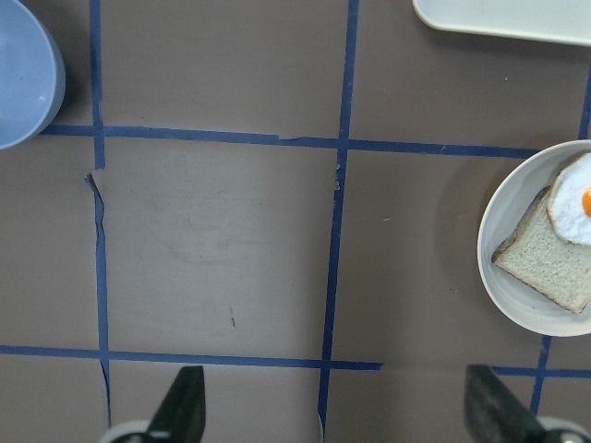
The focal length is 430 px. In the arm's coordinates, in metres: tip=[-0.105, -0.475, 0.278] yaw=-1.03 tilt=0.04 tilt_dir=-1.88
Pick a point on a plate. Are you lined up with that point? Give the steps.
Plate: at (520, 302)
Going straight down, the gripper lands at: (305, 239)
Offset right in the image ≈ 0.226 m
Offset up in the image ≈ -0.072 m
Image right, in the arm's axes = (cos(yaw), sin(yaw)) = (cos(-1.03), sin(-1.03)) = (0.515, -0.857)
Image up, in the arm's axes = (-sin(yaw), cos(yaw)) = (0.857, 0.515)
Move = offset right × image right + offset up × image up = 0.226 × (0.515, -0.857) + (-0.072) × (0.857, 0.515) = (0.055, -0.231) m
Target = tip + move = (-0.105, -0.475) + (0.055, -0.231) = (-0.050, -0.706) m
Distance to move = √(0.055² + (-0.231)²) = 0.237 m
Lined up (within 0.02 m)? 0.237 ≥ 0.02, so no
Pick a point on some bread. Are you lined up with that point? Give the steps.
Bread: at (550, 265)
Going straight down, the gripper lands at: (305, 239)
Offset right in the image ≈ 0.248 m
Offset up in the image ≈ -0.029 m
Image right, in the arm's axes = (cos(yaw), sin(yaw)) = (cos(-1.03), sin(-1.03)) = (0.515, -0.857)
Image up, in the arm's axes = (-sin(yaw), cos(yaw)) = (0.857, 0.515)
Move = offset right × image right + offset up × image up = 0.248 × (0.515, -0.857) + (-0.029) × (0.857, 0.515) = (0.103, -0.227) m
Target = tip + move = (-0.105, -0.475) + (0.103, -0.227) = (-0.002, -0.702) m
Distance to move = √(0.103² + (-0.227)²) = 0.249 m
Lined up (within 0.02 m)? 0.249 ≥ 0.02, so no
